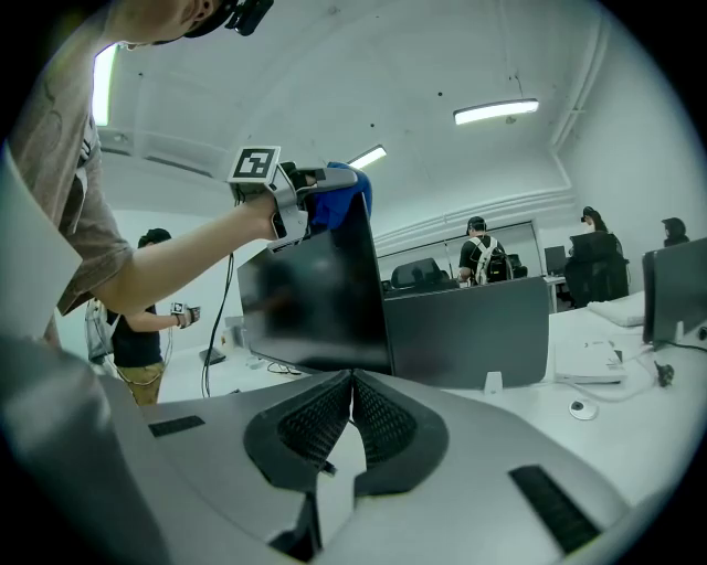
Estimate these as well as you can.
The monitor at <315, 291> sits 0.34 meters from the camera.
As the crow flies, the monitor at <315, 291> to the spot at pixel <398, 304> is 0.21 meters.
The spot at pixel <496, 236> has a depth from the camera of 2.56 meters.
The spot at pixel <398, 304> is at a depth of 0.42 meters.
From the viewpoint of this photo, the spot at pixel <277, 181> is 0.19 meters away.
